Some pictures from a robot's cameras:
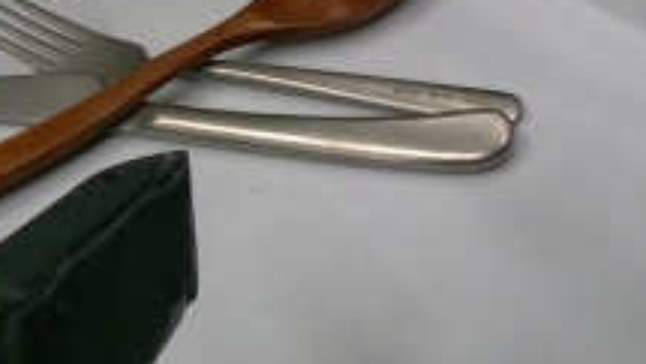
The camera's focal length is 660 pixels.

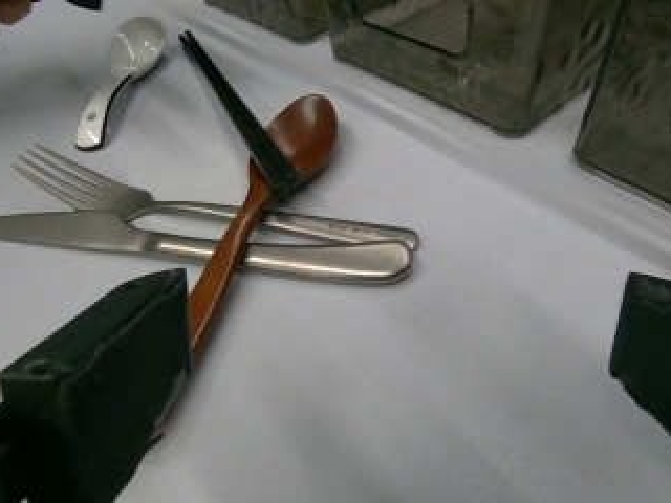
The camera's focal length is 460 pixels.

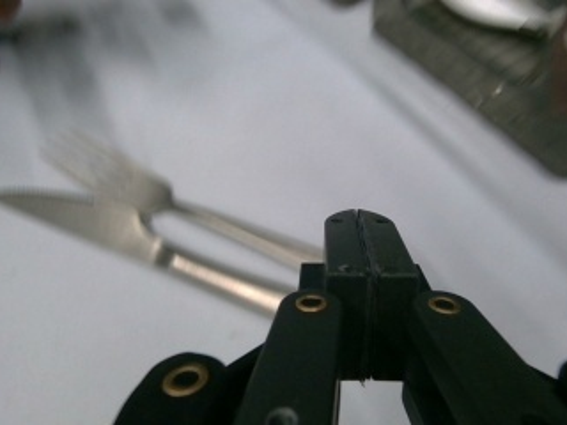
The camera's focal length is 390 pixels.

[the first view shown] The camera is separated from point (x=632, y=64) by 0.18 m.
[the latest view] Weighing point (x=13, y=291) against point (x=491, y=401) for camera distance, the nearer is point (x=491, y=401).
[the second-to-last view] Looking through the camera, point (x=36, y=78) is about 0.34 m away.
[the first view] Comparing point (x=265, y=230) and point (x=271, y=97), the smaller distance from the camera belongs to point (x=265, y=230).
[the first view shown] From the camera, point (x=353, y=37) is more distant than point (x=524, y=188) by 0.05 m.
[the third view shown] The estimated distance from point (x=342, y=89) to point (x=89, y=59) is 0.18 m.
